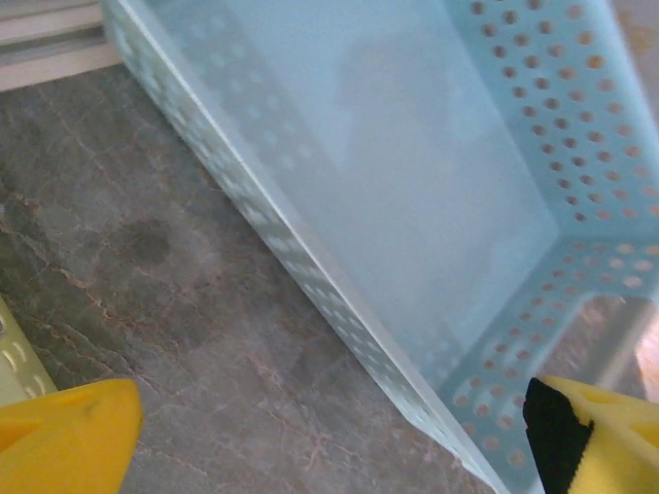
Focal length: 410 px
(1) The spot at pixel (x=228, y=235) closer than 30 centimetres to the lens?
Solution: Yes.
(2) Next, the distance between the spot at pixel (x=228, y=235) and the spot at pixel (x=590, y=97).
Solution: Roughly 0.223 metres.
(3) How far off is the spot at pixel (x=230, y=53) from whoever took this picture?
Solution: Roughly 0.207 metres.
